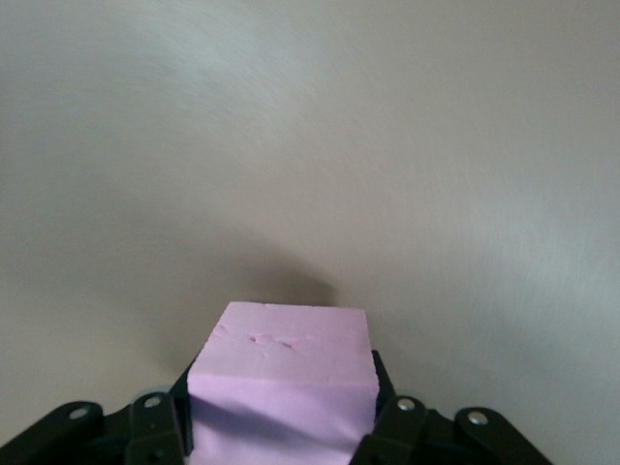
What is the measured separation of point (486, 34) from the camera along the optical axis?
0.558 ft

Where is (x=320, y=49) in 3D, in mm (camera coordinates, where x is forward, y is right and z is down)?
(175, 3, -87)

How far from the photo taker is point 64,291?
20.2 cm

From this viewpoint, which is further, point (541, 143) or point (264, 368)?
point (541, 143)

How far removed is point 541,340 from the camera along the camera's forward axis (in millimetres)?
192

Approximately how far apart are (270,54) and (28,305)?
18.6cm

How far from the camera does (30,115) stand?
7.38 inches

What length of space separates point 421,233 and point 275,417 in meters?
0.112

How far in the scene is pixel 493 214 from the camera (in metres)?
0.183

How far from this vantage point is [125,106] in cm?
18.4

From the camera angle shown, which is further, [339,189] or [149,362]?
[149,362]

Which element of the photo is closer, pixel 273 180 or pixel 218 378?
pixel 218 378

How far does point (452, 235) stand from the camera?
186 mm

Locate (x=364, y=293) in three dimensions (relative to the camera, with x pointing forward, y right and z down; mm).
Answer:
(193, 27, 29)

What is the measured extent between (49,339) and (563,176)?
0.281 meters

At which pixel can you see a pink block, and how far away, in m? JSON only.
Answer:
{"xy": [282, 382], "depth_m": 0.115}

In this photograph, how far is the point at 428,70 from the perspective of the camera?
17.4 centimetres

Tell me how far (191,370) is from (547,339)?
176mm
